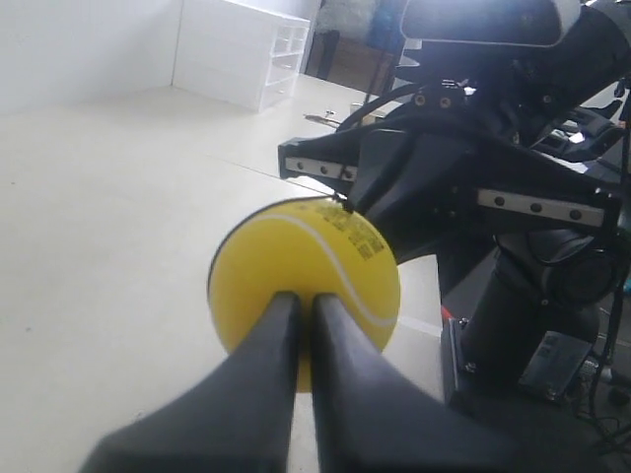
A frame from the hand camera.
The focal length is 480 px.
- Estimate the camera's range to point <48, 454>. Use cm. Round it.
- 30 cm.
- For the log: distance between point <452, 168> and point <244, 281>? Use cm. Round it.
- 13 cm.
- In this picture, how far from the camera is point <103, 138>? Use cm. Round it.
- 81 cm.
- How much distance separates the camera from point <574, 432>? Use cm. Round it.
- 41 cm.
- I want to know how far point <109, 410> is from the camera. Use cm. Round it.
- 34 cm.
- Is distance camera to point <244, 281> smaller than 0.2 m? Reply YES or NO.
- YES.
